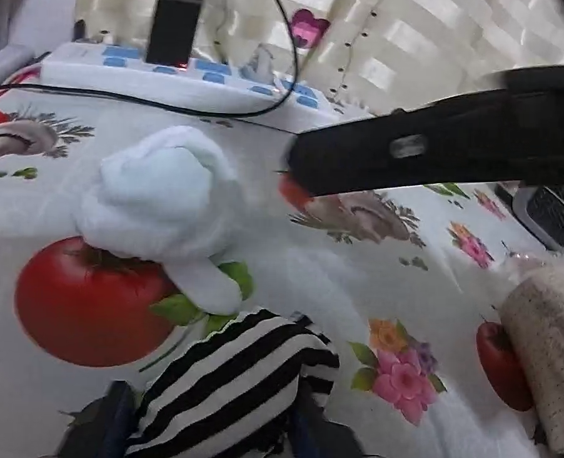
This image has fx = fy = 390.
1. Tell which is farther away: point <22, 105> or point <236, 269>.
Point <22, 105> is further away.
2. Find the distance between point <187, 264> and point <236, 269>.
Straight line: 26 mm.
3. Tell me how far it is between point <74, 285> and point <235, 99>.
Roughly 213 mm in a straight line.
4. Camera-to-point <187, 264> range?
Maybe 158 mm.
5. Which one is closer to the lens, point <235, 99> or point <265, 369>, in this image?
Point <265, 369> is closer to the camera.
